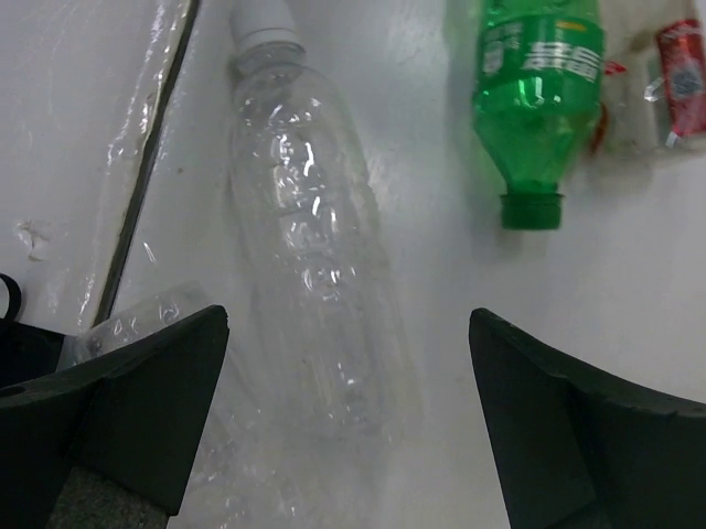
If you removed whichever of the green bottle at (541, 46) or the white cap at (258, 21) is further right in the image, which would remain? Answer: The white cap
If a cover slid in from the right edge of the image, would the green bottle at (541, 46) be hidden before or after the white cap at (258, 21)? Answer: Before
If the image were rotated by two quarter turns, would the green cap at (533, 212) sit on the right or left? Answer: Left
